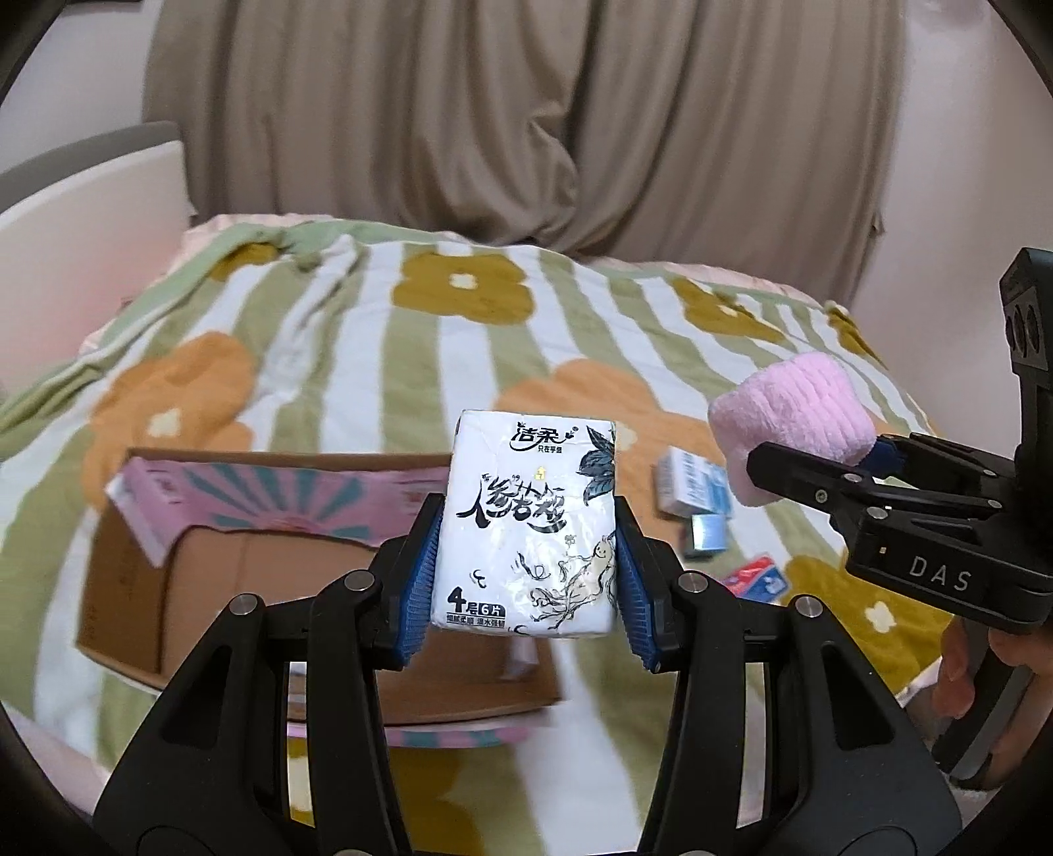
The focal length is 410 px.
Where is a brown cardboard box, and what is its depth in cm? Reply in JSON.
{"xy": [462, 664], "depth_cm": 24.5}
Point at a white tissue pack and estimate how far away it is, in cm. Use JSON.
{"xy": [524, 563], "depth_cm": 9.5}
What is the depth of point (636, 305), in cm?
77.4
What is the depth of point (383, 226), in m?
0.78
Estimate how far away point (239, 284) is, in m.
0.45
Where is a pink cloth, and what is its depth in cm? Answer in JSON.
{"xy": [802, 402], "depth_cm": 13.5}
